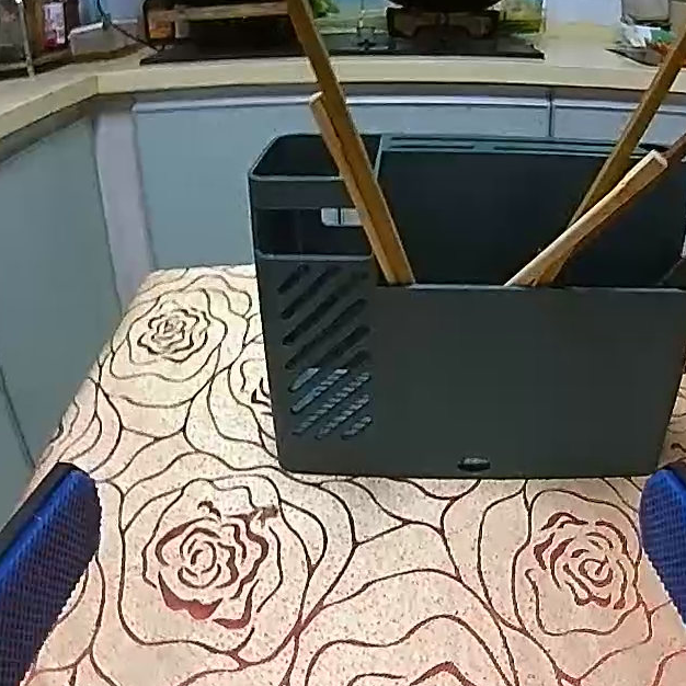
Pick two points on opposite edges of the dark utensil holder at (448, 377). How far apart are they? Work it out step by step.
Physical span ≈ 17.2 cm
Edge pixels: (475, 139), (475, 476)
Apparent span = 476 − 139 = 337 px
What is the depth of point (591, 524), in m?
0.307
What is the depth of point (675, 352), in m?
0.301
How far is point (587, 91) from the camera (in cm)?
107.3
